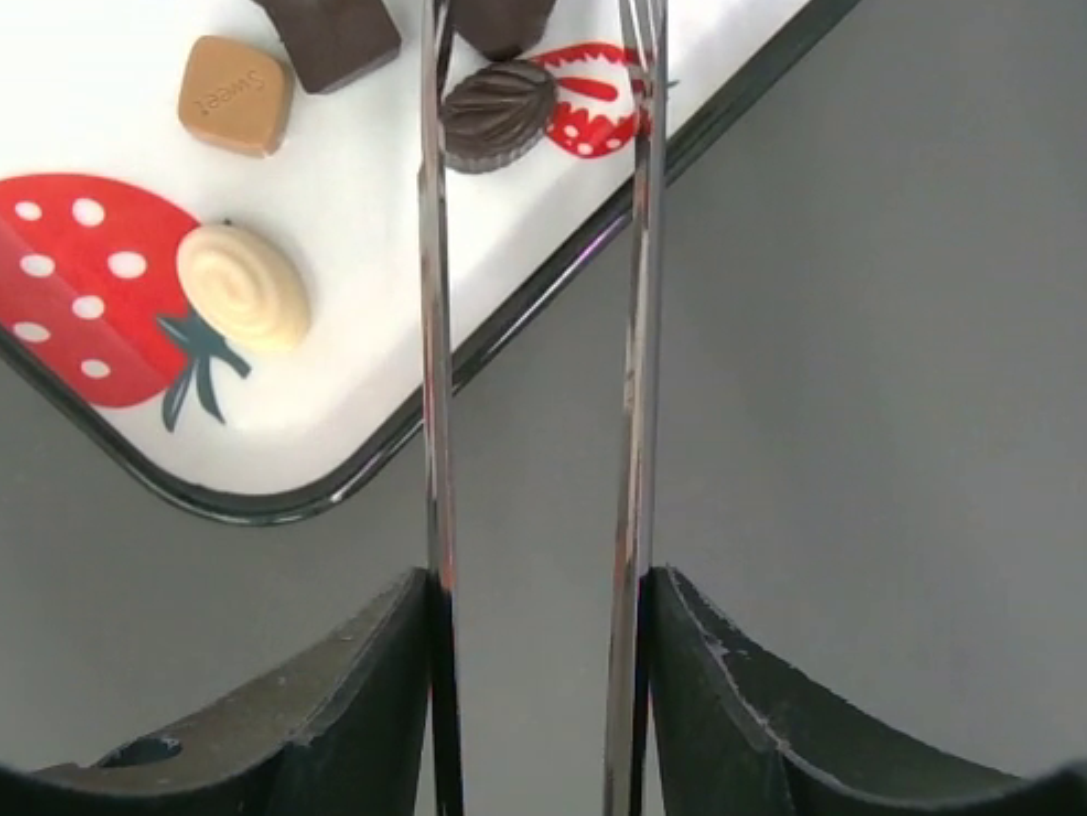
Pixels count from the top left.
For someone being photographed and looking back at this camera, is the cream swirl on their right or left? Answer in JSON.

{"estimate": "right"}

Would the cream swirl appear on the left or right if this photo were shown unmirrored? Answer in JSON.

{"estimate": "left"}

